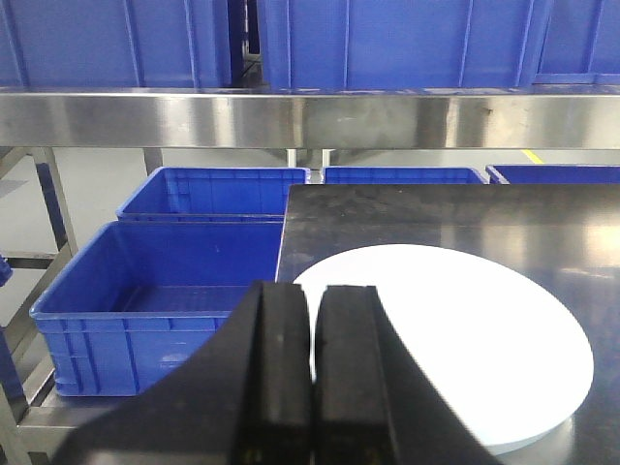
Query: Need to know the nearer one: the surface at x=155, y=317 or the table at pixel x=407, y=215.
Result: The table at pixel x=407, y=215.
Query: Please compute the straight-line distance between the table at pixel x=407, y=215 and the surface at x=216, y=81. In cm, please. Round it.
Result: 26 cm.
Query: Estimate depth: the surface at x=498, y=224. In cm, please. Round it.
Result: 46 cm.
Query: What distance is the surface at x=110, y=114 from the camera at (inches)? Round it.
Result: 21 in.
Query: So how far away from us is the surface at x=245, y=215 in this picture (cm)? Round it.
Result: 103 cm.
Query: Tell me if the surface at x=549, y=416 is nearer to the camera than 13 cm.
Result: No.
